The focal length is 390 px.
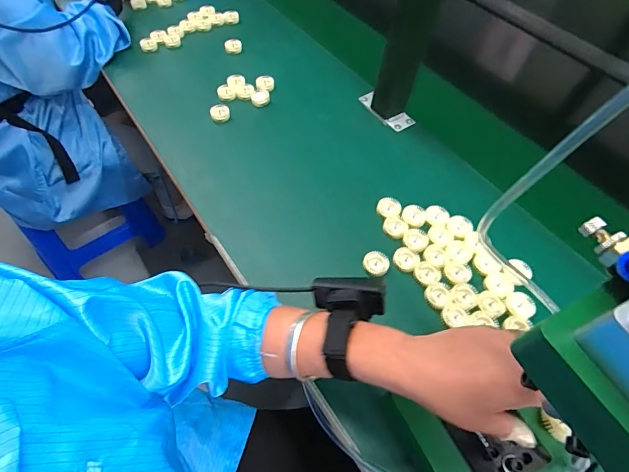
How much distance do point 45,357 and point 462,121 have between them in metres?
0.634

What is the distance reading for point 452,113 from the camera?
655mm

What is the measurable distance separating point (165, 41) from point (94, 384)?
2.281 ft

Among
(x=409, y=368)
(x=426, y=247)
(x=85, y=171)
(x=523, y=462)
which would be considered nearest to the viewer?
(x=409, y=368)

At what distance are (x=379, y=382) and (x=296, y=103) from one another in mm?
495

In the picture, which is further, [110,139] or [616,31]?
[616,31]

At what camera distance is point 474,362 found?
31.8cm

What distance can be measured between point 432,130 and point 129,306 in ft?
1.806

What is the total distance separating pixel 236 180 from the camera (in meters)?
0.588

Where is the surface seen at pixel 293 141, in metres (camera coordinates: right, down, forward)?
(-0.034, -0.151, 0.626)

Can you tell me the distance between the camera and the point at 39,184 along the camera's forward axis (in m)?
0.869

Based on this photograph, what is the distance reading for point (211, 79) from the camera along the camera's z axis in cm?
68.9

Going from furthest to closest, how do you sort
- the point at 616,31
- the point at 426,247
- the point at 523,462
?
the point at 616,31
the point at 426,247
the point at 523,462

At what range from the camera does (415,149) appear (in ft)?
2.124

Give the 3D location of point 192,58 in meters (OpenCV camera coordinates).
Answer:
(-0.237, -0.344, 0.738)

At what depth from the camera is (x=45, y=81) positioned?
25.97 inches

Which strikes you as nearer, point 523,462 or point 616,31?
point 523,462

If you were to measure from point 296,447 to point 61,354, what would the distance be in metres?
0.483

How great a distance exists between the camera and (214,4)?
82.9 centimetres

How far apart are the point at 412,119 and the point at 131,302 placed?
544mm

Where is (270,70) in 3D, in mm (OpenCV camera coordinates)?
(-81, -304, 711)

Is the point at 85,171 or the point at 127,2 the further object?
the point at 85,171

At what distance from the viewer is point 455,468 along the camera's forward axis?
36.4cm
